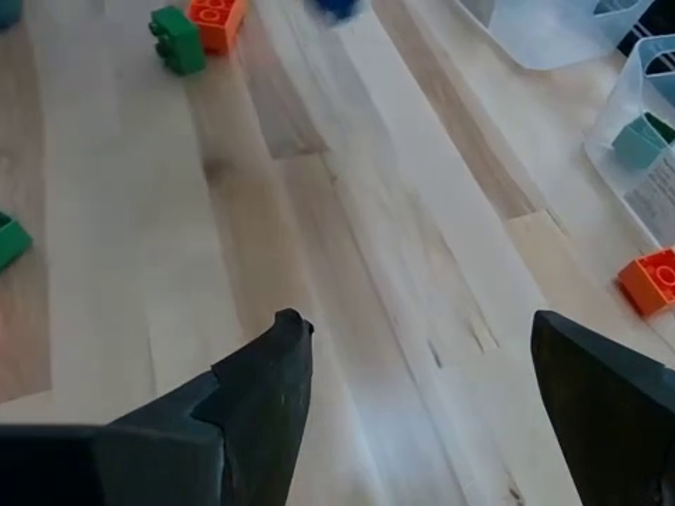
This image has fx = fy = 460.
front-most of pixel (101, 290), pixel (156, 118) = Pixel (101, 290).
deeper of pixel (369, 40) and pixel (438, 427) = Pixel (369, 40).
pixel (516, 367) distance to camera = 242 mm.
